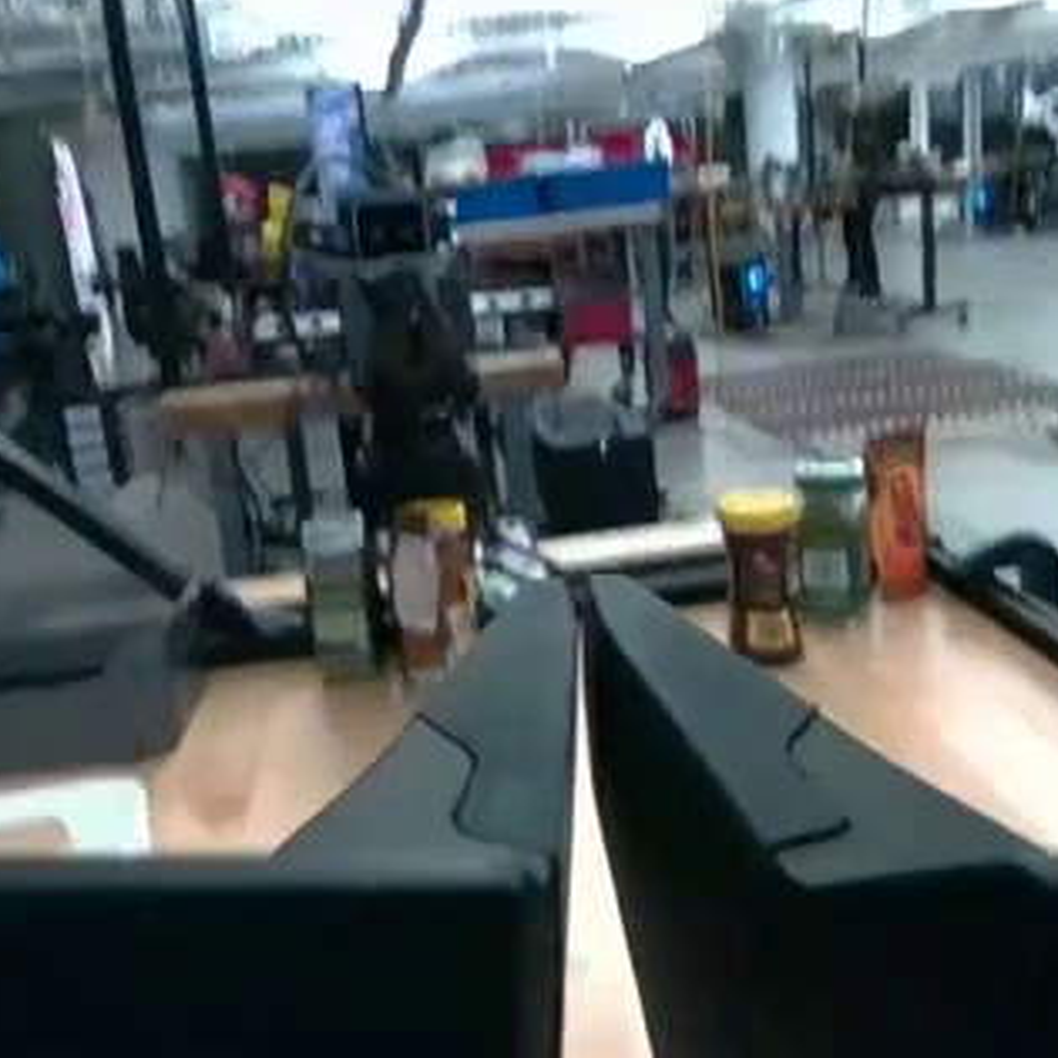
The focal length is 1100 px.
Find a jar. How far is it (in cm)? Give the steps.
Location: (827, 475)
Edges: (834, 458), (834, 623)
Apparent size = 623 - 458 = 165 px
Actual size ≈ 11.0 cm
Depth = focal length * actual size / apparent size = 1100 * 11.0 / 165 = 73.3 cm
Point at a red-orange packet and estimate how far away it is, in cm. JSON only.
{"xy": [895, 455], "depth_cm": 75.9}
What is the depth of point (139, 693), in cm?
66.9
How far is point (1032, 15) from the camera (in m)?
4.546
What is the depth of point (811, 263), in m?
4.706
